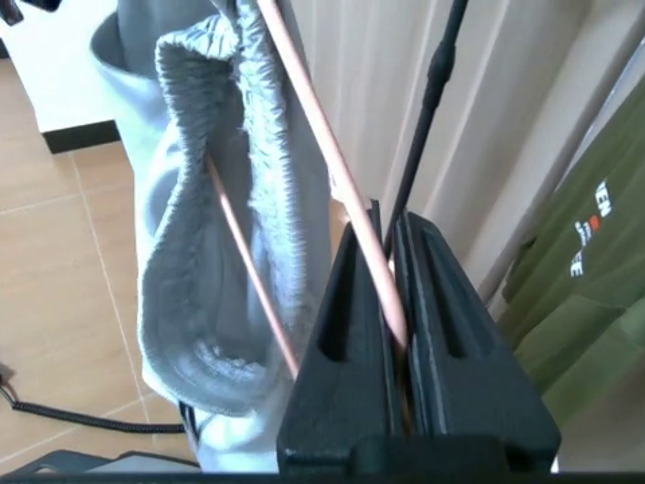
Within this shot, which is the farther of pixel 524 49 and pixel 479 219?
pixel 479 219

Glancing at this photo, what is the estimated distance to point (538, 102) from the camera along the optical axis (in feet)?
2.175

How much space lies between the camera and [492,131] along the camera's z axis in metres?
0.734

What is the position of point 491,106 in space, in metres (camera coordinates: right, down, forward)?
(0.279, -0.223, 0.700)

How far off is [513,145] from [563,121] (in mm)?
112

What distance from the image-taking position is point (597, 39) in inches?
21.34

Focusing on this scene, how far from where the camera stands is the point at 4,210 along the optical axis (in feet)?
4.541

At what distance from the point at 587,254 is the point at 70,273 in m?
1.267

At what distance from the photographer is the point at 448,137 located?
81.9cm

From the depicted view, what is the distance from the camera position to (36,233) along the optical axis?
133.1 centimetres

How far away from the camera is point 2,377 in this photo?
1.056 m

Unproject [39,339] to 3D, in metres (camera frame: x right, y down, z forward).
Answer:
(-0.693, 0.240, 1.118)

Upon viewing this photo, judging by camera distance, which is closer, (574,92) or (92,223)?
(574,92)

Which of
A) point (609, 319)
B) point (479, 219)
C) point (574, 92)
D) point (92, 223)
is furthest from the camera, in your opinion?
point (92, 223)

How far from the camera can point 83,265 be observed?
1264 mm

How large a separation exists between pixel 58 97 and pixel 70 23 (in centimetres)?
25.8

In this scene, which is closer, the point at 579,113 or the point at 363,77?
the point at 579,113

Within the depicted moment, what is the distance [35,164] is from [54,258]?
17.36 inches

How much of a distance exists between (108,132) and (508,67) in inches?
56.93

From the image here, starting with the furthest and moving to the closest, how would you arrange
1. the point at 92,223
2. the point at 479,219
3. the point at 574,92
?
1. the point at 92,223
2. the point at 479,219
3. the point at 574,92

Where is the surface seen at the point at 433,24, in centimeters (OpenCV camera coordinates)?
(19.8, -38.7, 76.2)

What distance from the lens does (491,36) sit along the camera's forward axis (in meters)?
0.647

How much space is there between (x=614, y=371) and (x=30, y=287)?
134.8 centimetres
